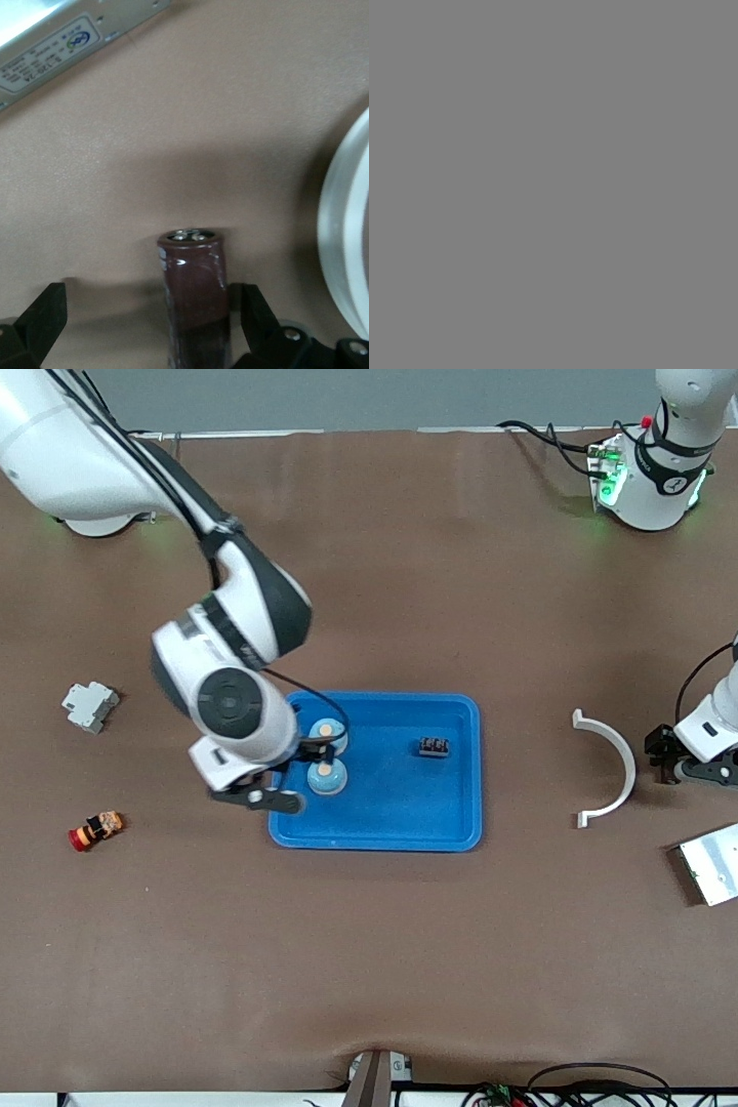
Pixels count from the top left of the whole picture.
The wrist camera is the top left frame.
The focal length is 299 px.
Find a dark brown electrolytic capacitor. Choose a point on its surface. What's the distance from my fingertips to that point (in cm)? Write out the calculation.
Where the fingertips would meet: at (153, 300), depth ≈ 16.4 cm
Dark brown electrolytic capacitor: at (193, 300), depth ≈ 12.5 cm
Ahead = object depth − fingertip depth = 12.5 − 16.4 = -3.9 cm
Right of the fingertips ≈ 1.9 cm
Down from the fingertips ≈ -1.5 cm
Total distance = √(ahead² + right² + down²) = √((-3.9)² + 1.9² + (-1.5)²) = 4.6 cm
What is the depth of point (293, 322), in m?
0.144
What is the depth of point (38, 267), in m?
0.151
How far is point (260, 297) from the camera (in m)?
0.134
